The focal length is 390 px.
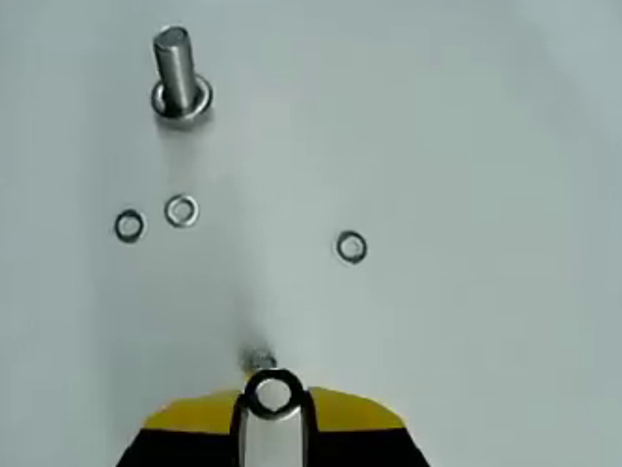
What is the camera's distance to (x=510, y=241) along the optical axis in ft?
0.80

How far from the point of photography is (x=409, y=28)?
288mm

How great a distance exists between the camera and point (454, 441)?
200mm

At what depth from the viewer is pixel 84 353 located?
177mm

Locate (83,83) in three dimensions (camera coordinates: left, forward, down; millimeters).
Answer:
(153, 222, -103)

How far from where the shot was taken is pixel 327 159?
0.773 ft

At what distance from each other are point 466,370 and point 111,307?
8.03 inches

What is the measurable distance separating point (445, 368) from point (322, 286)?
88 mm

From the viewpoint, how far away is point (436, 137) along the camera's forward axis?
0.842 feet

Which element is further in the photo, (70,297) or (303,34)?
(303,34)

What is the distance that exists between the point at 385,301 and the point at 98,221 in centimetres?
16.8

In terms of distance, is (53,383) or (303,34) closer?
(53,383)

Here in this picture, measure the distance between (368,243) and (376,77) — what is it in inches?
4.83

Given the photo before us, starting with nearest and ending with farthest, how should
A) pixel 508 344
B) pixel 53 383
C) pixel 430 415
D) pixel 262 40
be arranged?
pixel 53 383 → pixel 430 415 → pixel 508 344 → pixel 262 40

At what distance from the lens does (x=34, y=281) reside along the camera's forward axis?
18.1 cm

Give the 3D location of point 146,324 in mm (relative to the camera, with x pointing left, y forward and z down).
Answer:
(84, 189, 48)

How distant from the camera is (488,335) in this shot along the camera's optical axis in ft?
0.73

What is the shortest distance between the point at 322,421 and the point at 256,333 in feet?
0.38

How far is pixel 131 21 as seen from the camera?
0.24 meters

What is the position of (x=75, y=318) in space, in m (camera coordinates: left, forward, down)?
(0.124, 0.181, 0.047)

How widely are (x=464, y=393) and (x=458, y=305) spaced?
0.05 m

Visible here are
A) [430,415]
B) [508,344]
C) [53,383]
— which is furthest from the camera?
[508,344]

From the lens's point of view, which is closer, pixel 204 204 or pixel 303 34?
pixel 204 204
